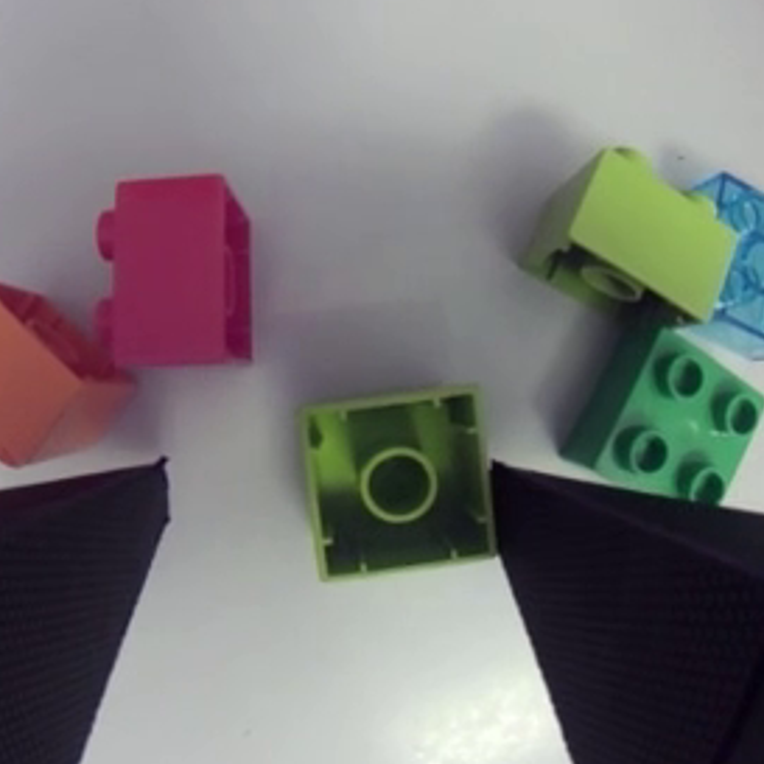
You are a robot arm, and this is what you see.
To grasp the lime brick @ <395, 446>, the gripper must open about 3.2 centimeters.
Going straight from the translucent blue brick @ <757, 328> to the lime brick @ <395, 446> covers 8.0 centimeters.
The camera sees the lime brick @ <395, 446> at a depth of 11.2 centimeters.
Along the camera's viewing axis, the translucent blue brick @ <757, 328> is 11.2 centimeters out.
